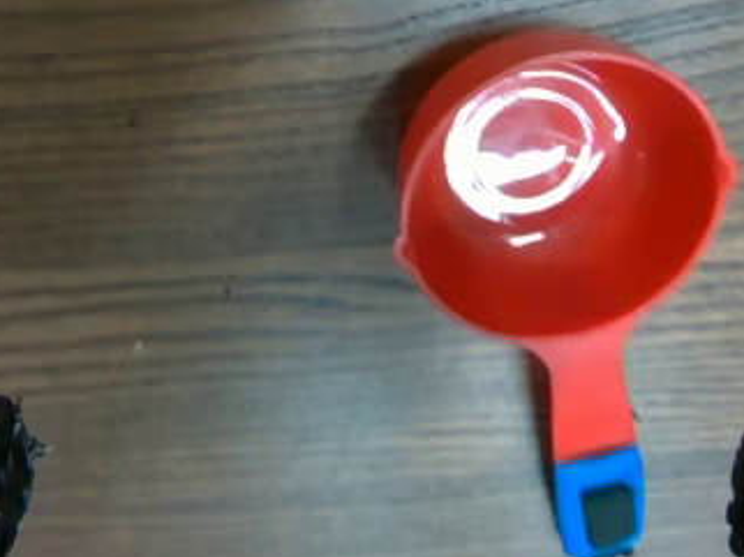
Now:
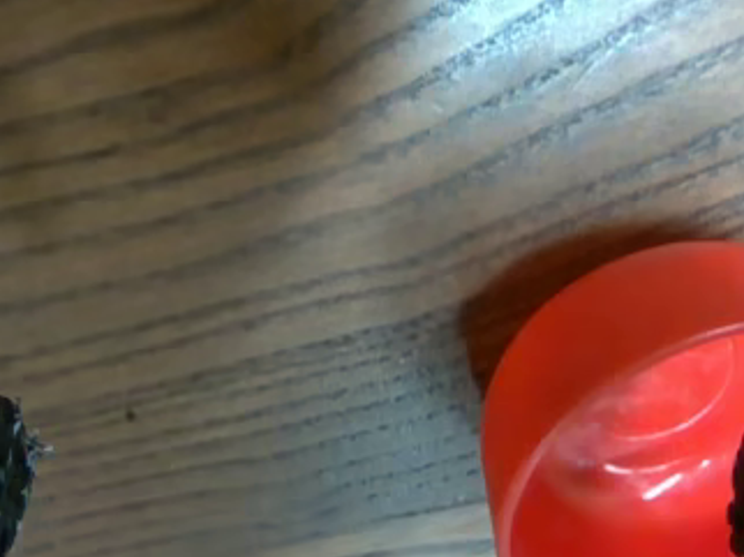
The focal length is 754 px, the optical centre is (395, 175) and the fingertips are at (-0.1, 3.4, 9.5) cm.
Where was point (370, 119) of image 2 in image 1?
out of view
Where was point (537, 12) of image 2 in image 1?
out of view
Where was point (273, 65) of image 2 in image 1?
out of view
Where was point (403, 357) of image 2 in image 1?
[350, 108]
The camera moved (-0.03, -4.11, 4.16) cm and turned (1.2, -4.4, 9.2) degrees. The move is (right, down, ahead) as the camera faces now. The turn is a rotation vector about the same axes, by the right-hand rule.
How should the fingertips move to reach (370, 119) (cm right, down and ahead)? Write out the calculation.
In image 1: out of view, so can't triangulate
Estimated depth ~ 11.3 cm
Right of the camera = (x - centre x) * depth / focal length = (370 - 395) * 11.3 / 754 = -0.4 cm
Down from the camera = (y - centre y) * depth / focal length = (119 - 175) * 11.3 / 754 = -0.8 cm
Offset = (right, down, depth) - fingertips = (-0.4, -0.8, 11.3) - (-0.1, 3.4, 9.5) = (-0.3, -4.2, 1.8) cm
Between the fingers? no
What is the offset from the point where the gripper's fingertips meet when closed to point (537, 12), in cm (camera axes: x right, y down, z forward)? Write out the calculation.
In image 1: out of view, so can't triangulate
Estimated depth ~ 10.9 cm
Right of the camera = (x - centre x) * depth / focal length = (537 - 395) * 10.9 / 754 = 2.1 cm
Down from the camera = (y - centre y) * depth / focal length = (12 - 175) * 10.9 / 754 = -2.4 cm
Offset = (right, down, depth) - fingertips = (2.1, -2.4, 10.9) - (-0.1, 3.4, 9.5) = (2.2, -5.8, 1.4) cm
Between the fingers? no
